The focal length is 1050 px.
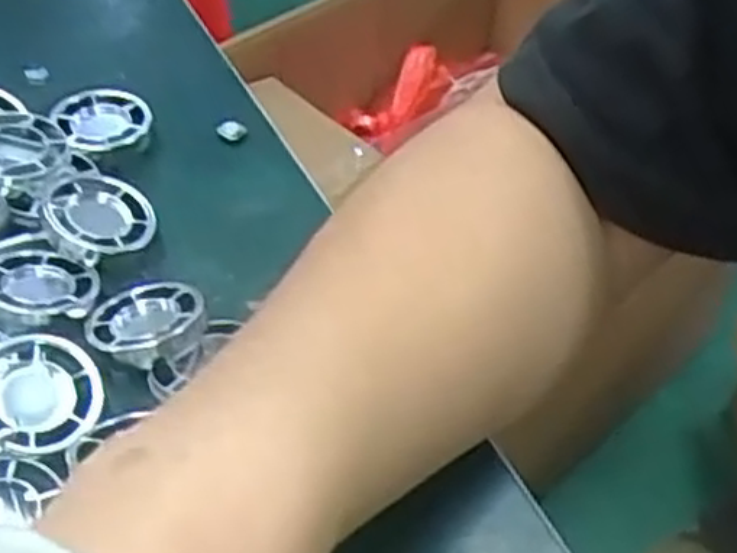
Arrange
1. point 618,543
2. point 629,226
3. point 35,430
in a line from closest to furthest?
1. point 35,430
2. point 629,226
3. point 618,543

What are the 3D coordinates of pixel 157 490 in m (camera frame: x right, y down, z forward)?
(-0.039, 0.040, 0.196)

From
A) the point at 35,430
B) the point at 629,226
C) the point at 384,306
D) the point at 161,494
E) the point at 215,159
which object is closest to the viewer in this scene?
the point at 161,494

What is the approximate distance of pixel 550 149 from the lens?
345 millimetres

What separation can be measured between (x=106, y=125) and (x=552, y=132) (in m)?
0.188

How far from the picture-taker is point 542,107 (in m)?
0.344

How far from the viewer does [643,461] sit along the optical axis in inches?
50.58

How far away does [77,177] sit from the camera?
39.7 cm

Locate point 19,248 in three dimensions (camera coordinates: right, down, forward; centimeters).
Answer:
(-12.1, -1.0, 36.8)

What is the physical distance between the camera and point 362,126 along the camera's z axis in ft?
3.912

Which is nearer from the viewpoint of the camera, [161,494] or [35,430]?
[161,494]

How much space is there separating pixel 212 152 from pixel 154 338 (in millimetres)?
114

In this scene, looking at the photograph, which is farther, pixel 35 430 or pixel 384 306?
pixel 35 430

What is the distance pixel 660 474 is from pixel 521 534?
1.059m

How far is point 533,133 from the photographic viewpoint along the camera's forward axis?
1.138ft

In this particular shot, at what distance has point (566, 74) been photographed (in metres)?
0.336

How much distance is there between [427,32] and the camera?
1.505 meters

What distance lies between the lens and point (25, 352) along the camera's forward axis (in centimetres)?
33.3

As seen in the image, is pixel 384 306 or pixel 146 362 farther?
pixel 146 362

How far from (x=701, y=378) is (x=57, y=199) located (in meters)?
1.090

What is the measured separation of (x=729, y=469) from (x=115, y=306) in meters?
1.147

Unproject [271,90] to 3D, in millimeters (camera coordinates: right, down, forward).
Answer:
(-112, -215, 1218)

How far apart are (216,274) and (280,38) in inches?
37.05
